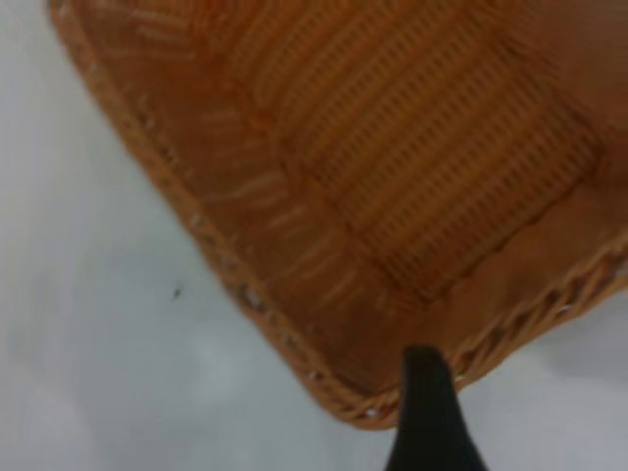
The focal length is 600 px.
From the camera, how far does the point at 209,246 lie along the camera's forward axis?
0.904 feet

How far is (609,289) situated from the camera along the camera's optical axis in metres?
0.203

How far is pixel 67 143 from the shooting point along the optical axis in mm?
429

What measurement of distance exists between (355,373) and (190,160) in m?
0.130

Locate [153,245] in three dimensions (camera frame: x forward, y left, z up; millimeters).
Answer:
(397, 103, -4)

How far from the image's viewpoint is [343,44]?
33.1 cm

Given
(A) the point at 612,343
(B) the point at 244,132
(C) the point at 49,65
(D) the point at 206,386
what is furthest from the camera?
(C) the point at 49,65

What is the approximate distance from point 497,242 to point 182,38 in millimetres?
213

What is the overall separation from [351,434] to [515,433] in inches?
3.48

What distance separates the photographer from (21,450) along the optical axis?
0.442 meters

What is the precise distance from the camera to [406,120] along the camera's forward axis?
0.317 metres

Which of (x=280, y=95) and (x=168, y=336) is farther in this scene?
(x=168, y=336)

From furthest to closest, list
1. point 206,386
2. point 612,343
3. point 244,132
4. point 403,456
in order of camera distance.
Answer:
point 206,386 → point 244,132 → point 612,343 → point 403,456

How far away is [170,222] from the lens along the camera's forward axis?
392 mm

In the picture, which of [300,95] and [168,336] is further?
[168,336]

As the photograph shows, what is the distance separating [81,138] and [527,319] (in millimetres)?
331

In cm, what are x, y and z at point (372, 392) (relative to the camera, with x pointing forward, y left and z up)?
(24.1, -2.6, -6.2)

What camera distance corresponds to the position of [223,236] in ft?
0.898

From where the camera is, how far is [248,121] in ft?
1.135

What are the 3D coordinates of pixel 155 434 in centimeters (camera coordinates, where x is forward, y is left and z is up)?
(39.4, 10.0, -12.7)

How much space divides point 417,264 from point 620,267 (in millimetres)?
121

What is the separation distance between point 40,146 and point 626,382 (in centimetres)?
40.2

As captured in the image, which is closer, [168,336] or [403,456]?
[403,456]
